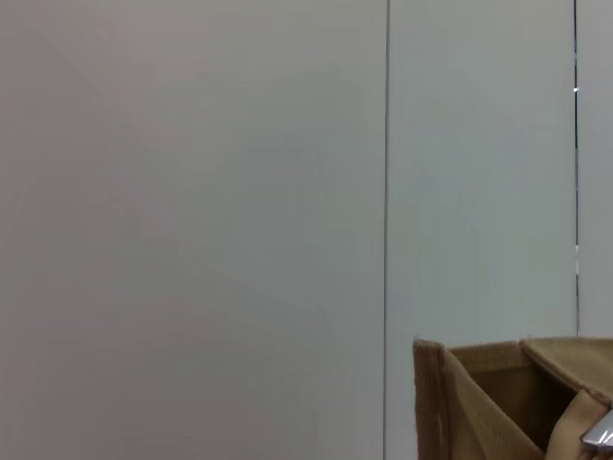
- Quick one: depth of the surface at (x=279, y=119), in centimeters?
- 52.7 cm
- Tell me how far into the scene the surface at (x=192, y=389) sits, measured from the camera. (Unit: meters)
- 0.469 m
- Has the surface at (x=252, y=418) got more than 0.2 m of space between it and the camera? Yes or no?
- yes
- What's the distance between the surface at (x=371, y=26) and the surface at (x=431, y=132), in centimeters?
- 13.1 cm
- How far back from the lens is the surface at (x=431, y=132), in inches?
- 26.8 in
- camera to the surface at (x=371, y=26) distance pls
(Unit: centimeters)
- 61.3 cm
